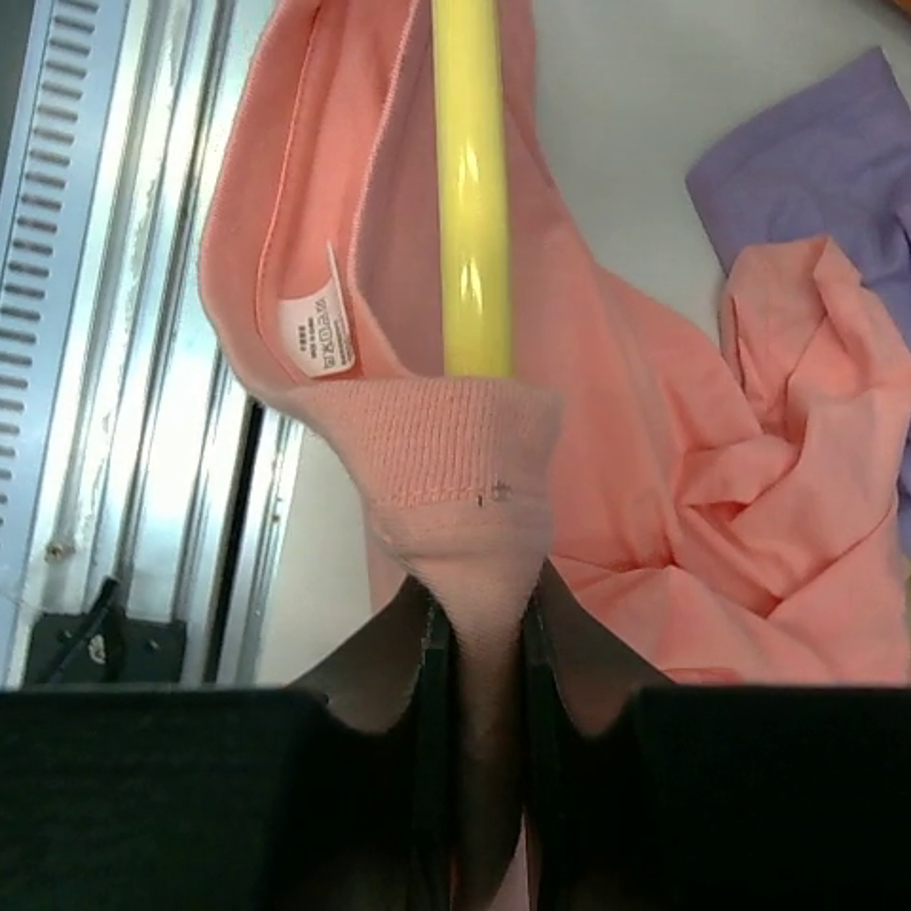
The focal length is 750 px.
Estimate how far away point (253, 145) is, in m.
0.15
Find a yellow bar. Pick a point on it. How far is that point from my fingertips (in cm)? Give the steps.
Where the fingertips would meet: pixel (488, 560), depth ≈ 14.9 cm
Yellow bar: pixel (475, 241), depth ≈ 11.9 cm
Forward = object depth − fingertip depth = 11.9 − 14.9 = -3.0 cm
Right of the fingertips ≈ -0.2 cm
Down from the fingertips ≈ -5.5 cm
Distance = √(forward² + right² + down²) = √((-3.0)² + (-0.2)² + (-5.5)²) = 6.3 cm
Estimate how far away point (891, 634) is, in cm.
37.7
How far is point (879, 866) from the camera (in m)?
0.03
